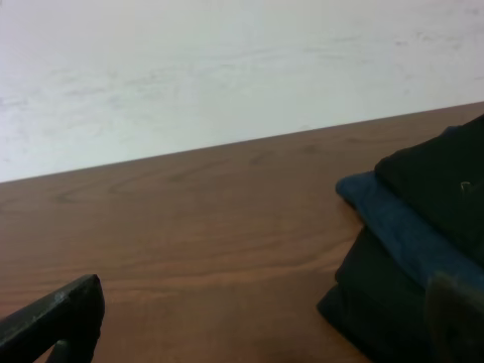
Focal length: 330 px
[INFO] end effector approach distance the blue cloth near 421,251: 15.7 cm
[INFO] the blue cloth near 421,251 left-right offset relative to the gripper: right: 13.6 cm
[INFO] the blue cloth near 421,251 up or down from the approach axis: down
